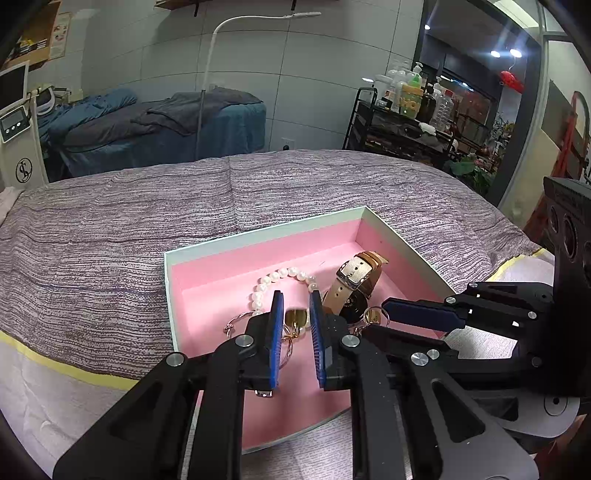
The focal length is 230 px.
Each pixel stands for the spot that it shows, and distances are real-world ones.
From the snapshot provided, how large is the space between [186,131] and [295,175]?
23.25 inches

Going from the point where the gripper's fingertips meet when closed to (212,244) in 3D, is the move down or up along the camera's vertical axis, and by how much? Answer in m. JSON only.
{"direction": "up", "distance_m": 0.030}

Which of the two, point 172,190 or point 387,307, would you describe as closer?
point 387,307

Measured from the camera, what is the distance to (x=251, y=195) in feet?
1.033

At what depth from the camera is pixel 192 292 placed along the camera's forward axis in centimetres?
18.4

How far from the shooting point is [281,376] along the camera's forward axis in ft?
0.462

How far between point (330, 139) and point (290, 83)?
428mm

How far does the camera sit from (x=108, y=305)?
0.498 ft

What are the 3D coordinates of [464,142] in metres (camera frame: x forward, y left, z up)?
(3.072, -3.156, 1.778)

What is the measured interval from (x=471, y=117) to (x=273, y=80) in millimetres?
4454

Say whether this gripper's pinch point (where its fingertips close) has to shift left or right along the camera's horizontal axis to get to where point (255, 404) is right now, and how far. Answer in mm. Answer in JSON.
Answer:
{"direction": "left", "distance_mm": 27}

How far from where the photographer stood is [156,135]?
0.686 metres

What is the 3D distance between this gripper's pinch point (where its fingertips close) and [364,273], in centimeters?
5.2

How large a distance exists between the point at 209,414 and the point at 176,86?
1806 millimetres

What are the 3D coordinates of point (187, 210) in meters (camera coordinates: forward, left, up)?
(0.276, 0.142, 0.037)

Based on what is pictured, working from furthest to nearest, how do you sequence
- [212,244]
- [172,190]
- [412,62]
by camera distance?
[412,62] > [172,190] > [212,244]

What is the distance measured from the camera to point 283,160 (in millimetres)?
401

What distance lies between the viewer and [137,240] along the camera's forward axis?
22.1 centimetres

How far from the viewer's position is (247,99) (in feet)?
3.061

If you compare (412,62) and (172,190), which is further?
(412,62)

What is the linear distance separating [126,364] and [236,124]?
0.886m

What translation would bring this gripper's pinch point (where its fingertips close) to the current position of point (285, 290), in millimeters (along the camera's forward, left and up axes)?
(69, 8, -12)

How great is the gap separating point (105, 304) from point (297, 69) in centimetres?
139.0

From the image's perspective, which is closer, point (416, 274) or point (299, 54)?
point (416, 274)

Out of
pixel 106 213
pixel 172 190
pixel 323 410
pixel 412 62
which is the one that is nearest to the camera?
pixel 323 410

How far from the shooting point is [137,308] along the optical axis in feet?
0.533

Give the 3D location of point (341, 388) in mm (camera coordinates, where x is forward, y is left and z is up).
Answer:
(66, -16, -53)
